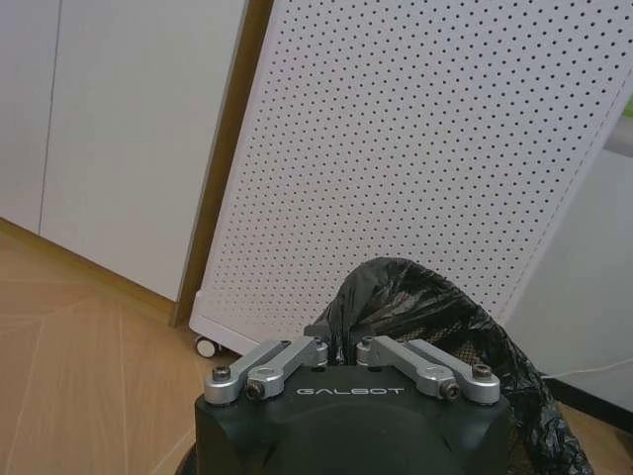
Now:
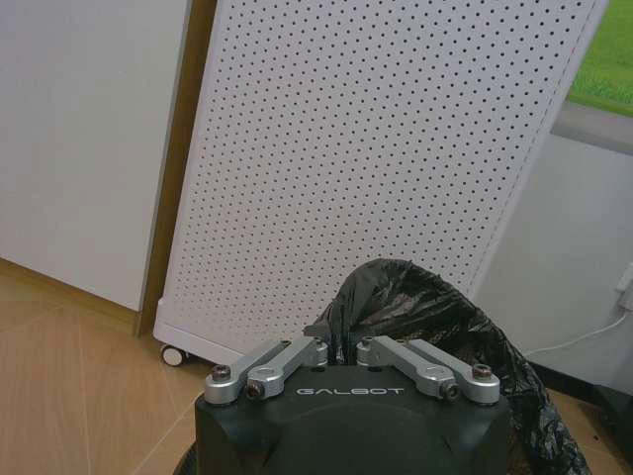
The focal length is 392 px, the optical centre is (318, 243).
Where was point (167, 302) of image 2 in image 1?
[204, 294]
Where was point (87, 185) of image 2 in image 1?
[136, 178]
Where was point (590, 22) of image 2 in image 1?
out of view
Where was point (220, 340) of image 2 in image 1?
[253, 336]
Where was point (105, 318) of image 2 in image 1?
[144, 306]
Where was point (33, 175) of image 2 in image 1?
[87, 167]
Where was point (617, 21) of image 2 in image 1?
out of view
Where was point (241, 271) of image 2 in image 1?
[278, 269]
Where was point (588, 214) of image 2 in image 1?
out of view
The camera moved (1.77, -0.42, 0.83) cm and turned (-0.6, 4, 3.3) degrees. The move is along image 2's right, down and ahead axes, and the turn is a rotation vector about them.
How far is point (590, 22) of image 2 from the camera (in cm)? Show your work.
Match in image 1: out of view, so can't triangulate
Depth ≈ 53.0 cm
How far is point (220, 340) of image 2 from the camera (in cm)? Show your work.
Match in image 1: (253, 336)
Lens distortion: small
With the camera's turn undone = (253, 336) rotated by (0.6, -4, -3.3) degrees = (230, 337)
Parallax in x = 230 − 220 = 10 px
Pixels from centre = 230 − 318 = -88 px
Depth = (focal length × move right − pixels from centre × move ahead) / parallax = (392 × 1.77 − (-88) × 0.83) / 10 = (693.84 − (-73.04)) / 10 = 766.88 / 10 = 76.7 cm
